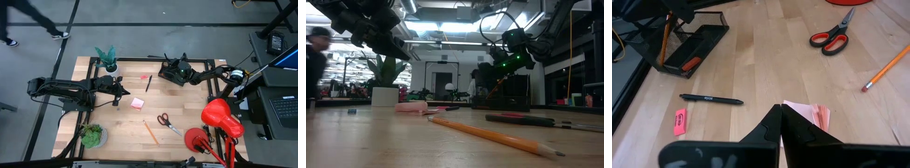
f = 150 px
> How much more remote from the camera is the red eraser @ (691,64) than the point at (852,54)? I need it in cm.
~4.7 centimetres
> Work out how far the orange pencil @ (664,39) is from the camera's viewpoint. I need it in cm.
~35.4 centimetres
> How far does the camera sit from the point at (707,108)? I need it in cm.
~29.1 centimetres
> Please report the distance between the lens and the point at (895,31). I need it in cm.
~32.4 centimetres
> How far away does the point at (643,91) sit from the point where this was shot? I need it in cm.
~35.4 centimetres
